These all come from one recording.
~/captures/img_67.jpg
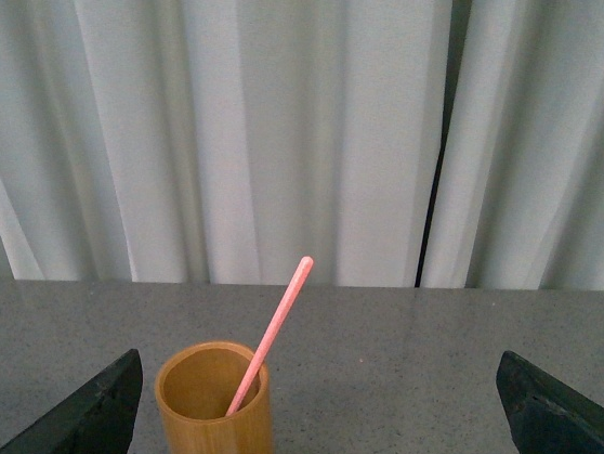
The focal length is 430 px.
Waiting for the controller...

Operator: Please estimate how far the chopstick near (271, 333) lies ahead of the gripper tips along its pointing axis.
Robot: 6.5 inches
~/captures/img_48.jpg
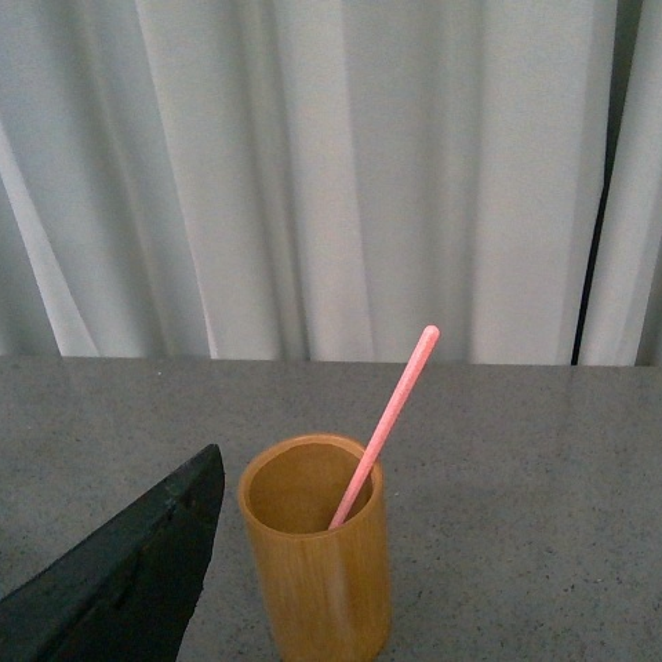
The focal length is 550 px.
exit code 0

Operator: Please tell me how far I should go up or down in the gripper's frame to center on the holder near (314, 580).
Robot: down: 7.3 inches
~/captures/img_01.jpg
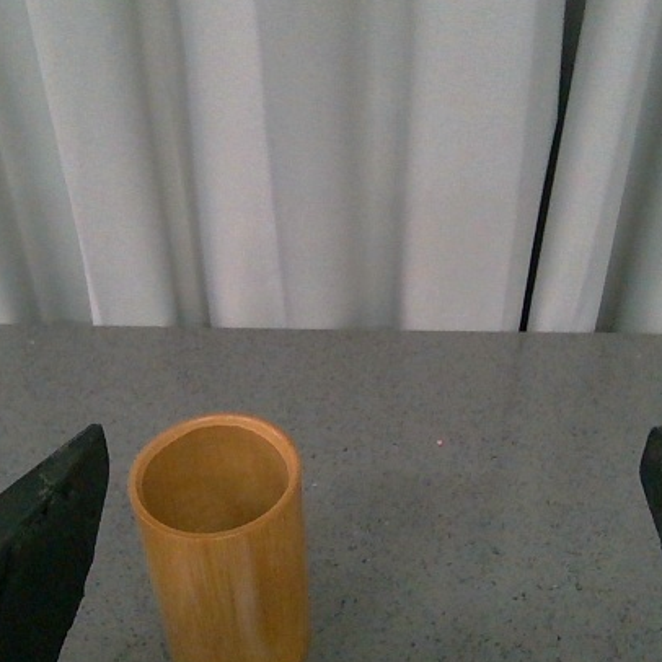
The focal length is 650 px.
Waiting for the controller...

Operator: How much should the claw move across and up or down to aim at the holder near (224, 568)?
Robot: left: 1.8 inches; down: 6.8 inches
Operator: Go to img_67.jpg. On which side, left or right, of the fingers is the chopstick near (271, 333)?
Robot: left
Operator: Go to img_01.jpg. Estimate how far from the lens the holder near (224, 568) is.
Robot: 11.1 inches
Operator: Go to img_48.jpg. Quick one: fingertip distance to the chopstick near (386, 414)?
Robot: 8.2 inches
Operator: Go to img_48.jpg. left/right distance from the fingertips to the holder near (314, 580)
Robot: left: 2.0 inches
